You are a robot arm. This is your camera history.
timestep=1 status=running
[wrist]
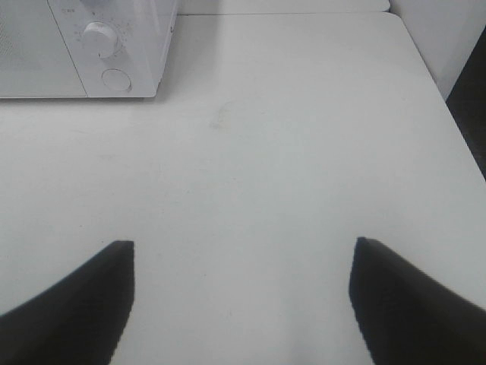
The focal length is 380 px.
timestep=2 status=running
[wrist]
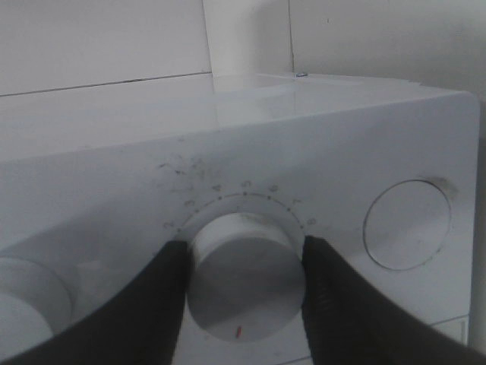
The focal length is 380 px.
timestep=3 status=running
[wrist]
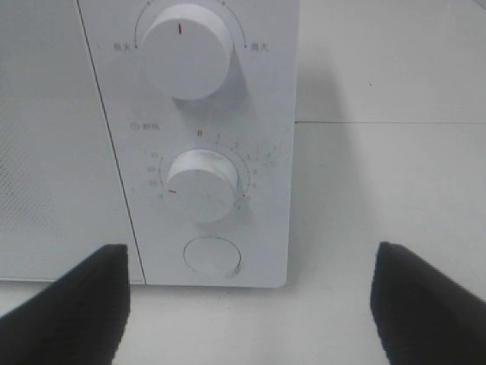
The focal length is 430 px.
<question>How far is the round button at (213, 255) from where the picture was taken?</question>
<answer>Maybe 10.6 in.</answer>
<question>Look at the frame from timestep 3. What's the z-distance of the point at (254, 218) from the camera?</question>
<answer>Close to 9.7 in.</answer>
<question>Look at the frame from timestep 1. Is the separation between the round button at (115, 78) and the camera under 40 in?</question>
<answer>Yes.</answer>
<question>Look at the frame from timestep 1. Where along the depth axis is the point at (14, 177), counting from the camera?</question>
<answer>The camera is 17.9 in from the point at (14, 177).</answer>
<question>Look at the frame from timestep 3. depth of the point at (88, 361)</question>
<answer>Estimated at 3.8 in.</answer>
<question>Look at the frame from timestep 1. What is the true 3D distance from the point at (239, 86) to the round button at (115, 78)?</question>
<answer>That's roughly 6.7 in.</answer>
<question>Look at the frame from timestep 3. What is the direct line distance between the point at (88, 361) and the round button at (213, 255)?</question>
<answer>Best guess: 6.8 in.</answer>
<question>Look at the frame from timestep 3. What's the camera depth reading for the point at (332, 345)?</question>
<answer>That's 10.7 in.</answer>
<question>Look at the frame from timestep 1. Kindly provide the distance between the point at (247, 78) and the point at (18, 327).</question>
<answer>About 20.6 in, straight-line.</answer>
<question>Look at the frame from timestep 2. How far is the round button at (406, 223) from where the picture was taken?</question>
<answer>The camera is 5.5 in from the round button at (406, 223).</answer>
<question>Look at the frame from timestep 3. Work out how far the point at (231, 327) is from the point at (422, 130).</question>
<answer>Roughly 12.6 in.</answer>
